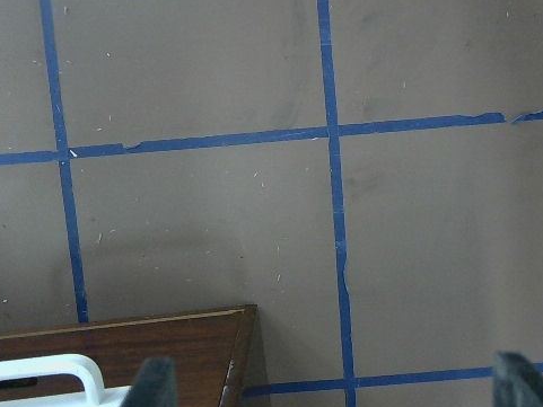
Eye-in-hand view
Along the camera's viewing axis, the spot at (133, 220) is 0.485m out.
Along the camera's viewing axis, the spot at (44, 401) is 0.358m out.
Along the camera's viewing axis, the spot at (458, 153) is 0.465m out.
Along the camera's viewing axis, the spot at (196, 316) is 0.485m out.
